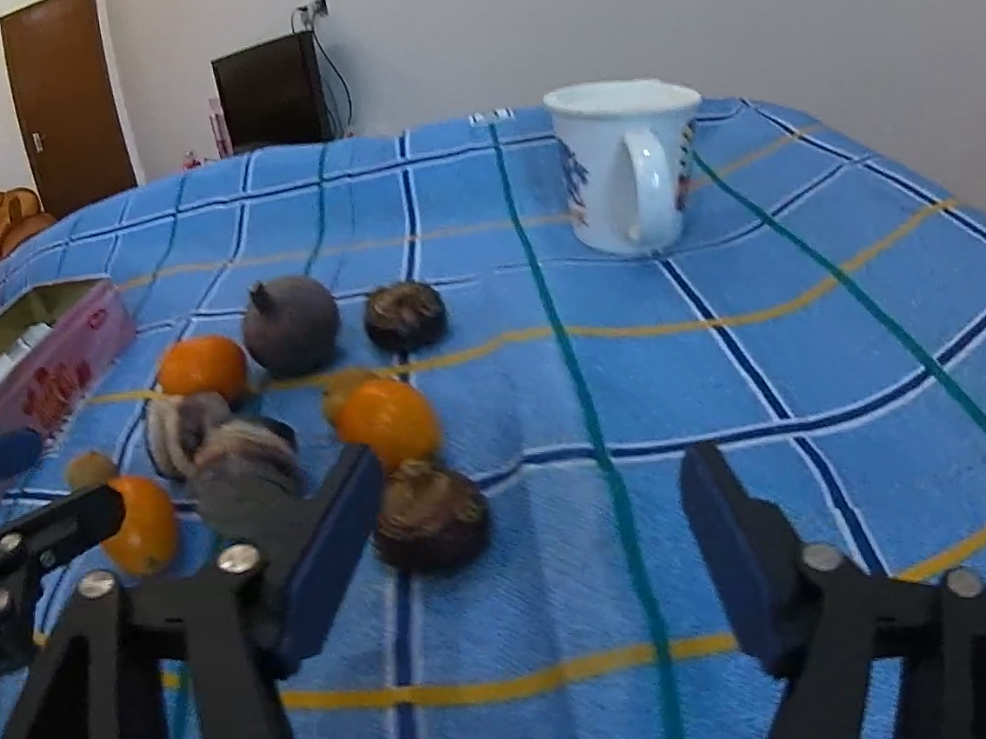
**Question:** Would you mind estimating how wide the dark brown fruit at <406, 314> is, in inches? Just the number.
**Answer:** 1.6

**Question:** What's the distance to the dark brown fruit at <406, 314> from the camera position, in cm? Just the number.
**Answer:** 25.6

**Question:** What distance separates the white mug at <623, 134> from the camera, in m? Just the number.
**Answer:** 0.282

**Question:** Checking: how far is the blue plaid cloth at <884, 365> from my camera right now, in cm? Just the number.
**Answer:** 19.8

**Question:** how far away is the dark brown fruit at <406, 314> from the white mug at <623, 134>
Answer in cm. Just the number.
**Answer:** 15.3

